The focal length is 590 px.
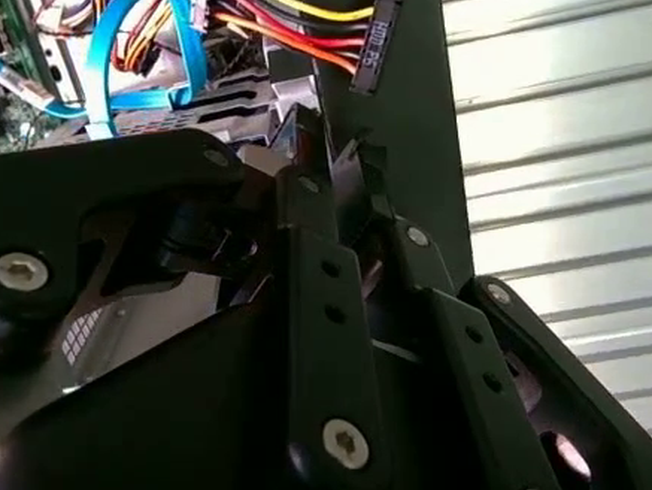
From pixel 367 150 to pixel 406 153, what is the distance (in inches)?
0.76

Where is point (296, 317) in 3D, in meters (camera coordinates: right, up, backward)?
(-0.004, -0.010, -0.080)

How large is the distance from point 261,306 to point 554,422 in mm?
56

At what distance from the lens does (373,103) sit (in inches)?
6.63

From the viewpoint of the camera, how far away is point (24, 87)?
265 millimetres

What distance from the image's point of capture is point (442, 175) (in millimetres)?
180

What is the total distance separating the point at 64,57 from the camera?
31.7cm

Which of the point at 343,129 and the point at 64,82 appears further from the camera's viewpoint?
the point at 64,82

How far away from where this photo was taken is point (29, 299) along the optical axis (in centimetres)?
6.5

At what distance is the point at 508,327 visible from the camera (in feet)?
0.382

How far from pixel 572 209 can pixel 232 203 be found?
0.324m

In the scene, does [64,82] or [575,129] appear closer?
[64,82]

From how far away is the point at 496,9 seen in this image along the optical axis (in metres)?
0.322

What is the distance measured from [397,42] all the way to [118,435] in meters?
0.130

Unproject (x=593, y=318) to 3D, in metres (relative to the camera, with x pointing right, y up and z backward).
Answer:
(0.185, -0.051, -0.424)

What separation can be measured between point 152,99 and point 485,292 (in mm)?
175

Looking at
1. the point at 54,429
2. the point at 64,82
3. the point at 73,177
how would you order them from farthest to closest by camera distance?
the point at 64,82, the point at 73,177, the point at 54,429

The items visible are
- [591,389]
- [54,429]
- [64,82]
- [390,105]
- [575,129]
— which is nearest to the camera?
[54,429]

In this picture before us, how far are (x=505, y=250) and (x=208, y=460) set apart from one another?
357mm

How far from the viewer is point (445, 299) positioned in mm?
103

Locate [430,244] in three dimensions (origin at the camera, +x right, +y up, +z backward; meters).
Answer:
(0.022, 0.000, -0.129)

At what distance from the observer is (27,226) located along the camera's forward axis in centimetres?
7.3

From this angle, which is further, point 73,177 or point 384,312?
point 384,312
